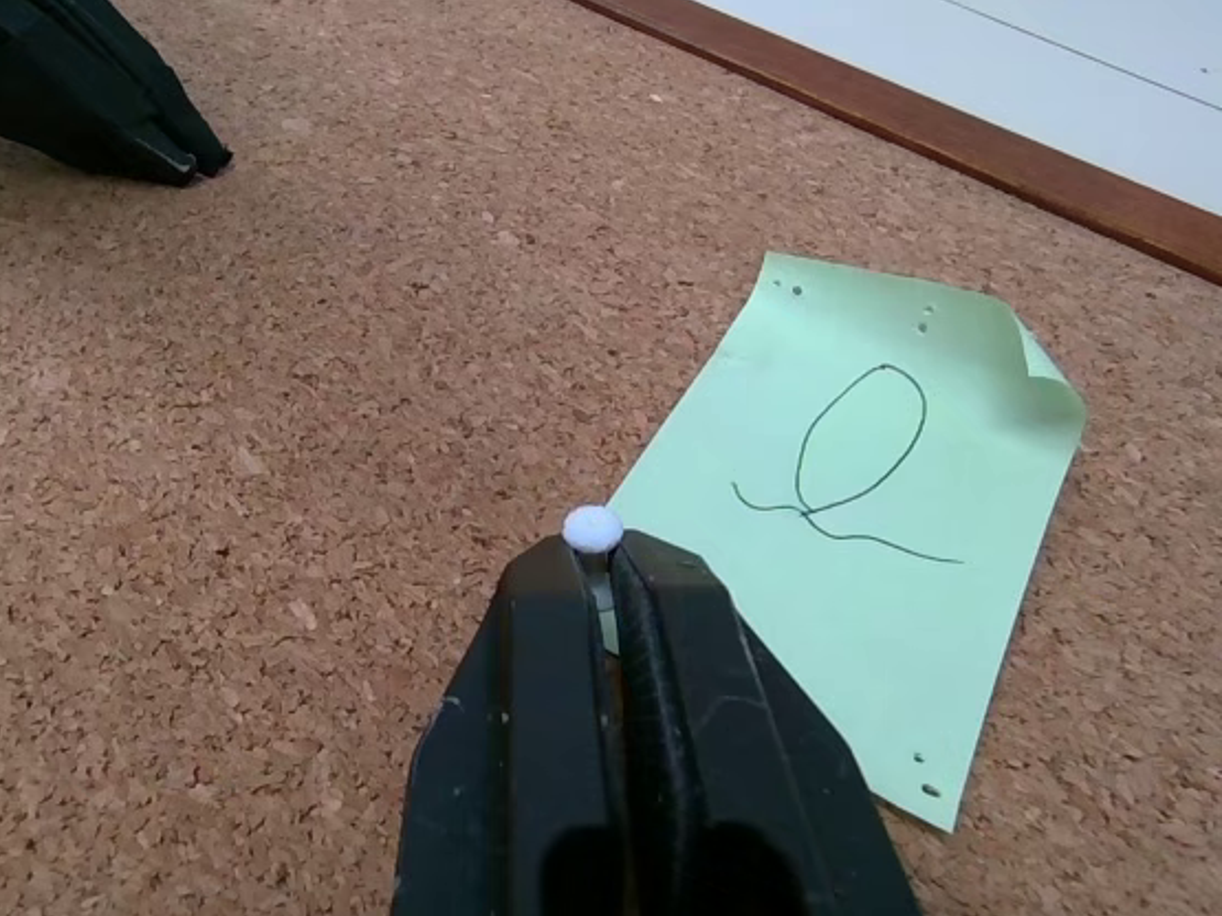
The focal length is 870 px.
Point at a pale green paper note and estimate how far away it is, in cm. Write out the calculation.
Location: (892, 637)
Edges: (644, 456), (1026, 582)
Size in pixels = √((1026 - 644)² + (582 - 456)²) = 402 px
Real size ≈ 5.1 cm
Depth = focal length · real size / size in pixels = 870 · 5.1 / 402 = 11.0 cm
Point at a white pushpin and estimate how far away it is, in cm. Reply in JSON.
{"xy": [593, 529], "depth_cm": 9.5}
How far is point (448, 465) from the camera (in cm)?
11.7
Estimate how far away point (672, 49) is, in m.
0.190
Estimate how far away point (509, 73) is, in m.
0.181
